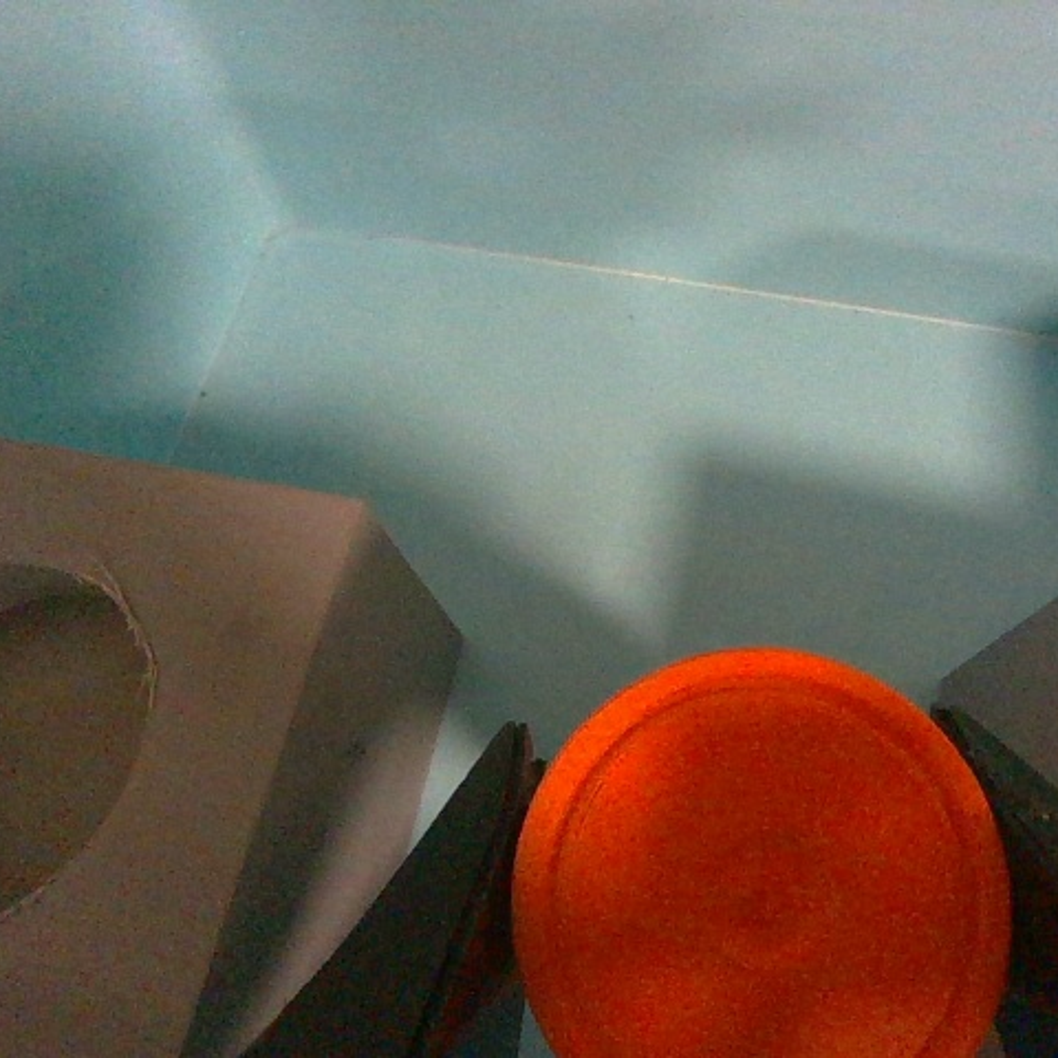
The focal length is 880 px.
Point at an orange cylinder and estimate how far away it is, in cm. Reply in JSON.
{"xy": [761, 862], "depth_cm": 8.0}
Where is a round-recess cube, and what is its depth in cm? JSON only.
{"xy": [120, 752], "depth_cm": 13.1}
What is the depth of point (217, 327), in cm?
25.3
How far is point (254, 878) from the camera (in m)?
0.123
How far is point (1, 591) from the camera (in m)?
0.140
